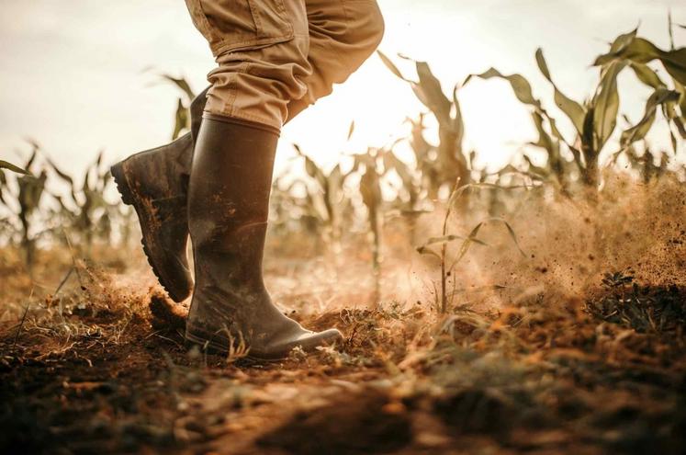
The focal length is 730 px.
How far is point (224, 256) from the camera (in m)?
1.188
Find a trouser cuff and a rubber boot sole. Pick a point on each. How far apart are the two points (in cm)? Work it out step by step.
Trouser cuff: pixel (242, 122), depth ~ 114.8 cm
Rubber boot sole: pixel (144, 226), depth ~ 127.6 cm
Offset across the image ~ 25.1 cm
Depth offset = 127.6 - 114.8 = 12.8 cm
Total distance = sqrt(offset across the image**2 + depth offset**2) = sqrt(25.1**2 + 12.8**2) = 28.2 cm
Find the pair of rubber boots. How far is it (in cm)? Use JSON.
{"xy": [214, 233], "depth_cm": 117.3}
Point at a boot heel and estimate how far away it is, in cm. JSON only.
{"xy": [204, 345], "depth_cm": 118.1}
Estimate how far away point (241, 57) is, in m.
1.144
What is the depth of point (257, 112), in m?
1.155
